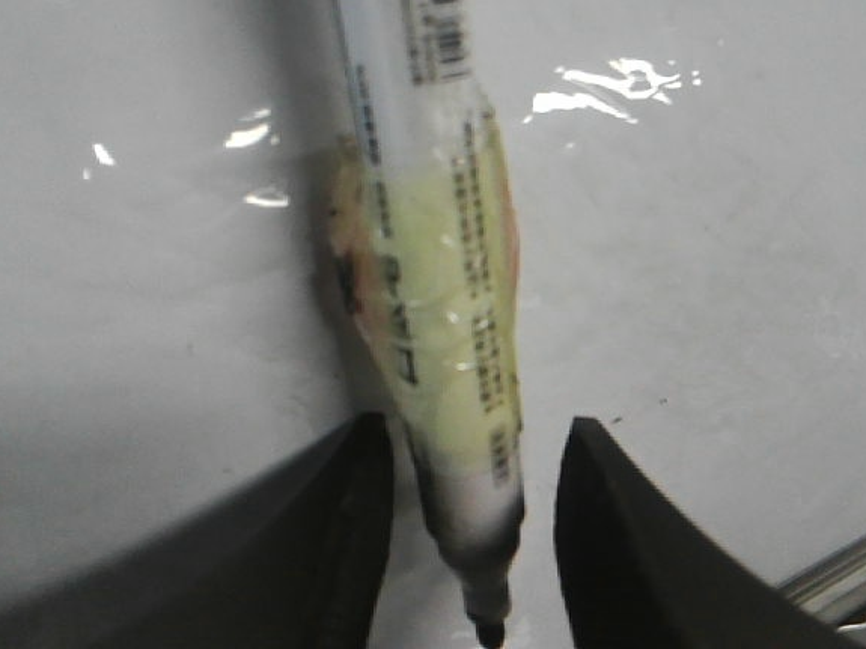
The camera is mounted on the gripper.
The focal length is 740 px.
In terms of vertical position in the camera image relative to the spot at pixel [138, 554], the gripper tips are further up.
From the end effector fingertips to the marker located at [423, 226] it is 51 mm.
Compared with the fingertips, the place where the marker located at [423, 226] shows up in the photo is higher.
